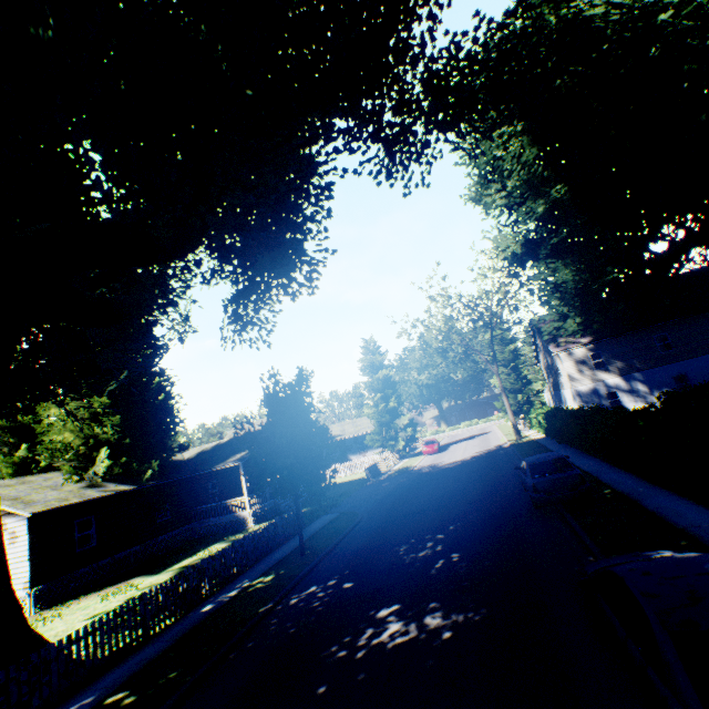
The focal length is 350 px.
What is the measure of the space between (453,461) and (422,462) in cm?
560

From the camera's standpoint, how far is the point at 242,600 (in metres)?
11.3

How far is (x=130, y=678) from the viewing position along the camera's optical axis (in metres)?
8.29

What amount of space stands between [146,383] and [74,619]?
56.1ft

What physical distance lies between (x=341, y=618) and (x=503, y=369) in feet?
153

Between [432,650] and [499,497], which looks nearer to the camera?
[432,650]

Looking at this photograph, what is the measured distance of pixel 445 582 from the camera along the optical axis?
927 cm

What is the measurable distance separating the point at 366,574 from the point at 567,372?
92.0 ft

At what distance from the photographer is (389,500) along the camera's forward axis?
843 inches

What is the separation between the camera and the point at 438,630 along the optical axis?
7.26m

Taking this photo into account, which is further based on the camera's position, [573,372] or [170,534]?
[573,372]

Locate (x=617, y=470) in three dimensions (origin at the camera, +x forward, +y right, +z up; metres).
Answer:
(15.12, 11.22, -4.94)

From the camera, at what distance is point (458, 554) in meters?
10.8

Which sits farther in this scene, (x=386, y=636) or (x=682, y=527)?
(x=682, y=527)

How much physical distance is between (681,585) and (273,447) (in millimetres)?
11787

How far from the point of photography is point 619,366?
30.2 metres

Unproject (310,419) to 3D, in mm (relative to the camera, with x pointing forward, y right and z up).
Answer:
(15984, -1973, -2922)

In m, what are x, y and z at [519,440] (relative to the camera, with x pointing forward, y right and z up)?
(33.06, 15.34, -8.01)

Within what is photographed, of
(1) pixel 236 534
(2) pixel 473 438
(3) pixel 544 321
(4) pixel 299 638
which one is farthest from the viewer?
(2) pixel 473 438

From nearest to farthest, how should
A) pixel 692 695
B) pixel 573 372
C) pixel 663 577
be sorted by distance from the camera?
pixel 692 695, pixel 663 577, pixel 573 372

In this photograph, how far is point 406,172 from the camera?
650 inches

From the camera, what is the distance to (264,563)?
14766mm

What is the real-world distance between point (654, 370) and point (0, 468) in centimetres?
5195
